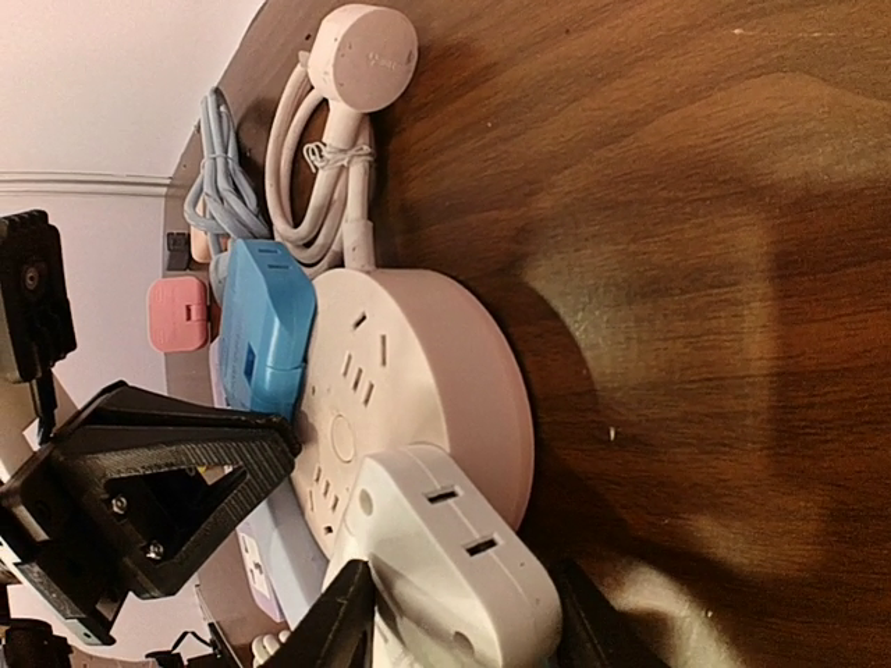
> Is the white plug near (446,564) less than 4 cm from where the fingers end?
yes
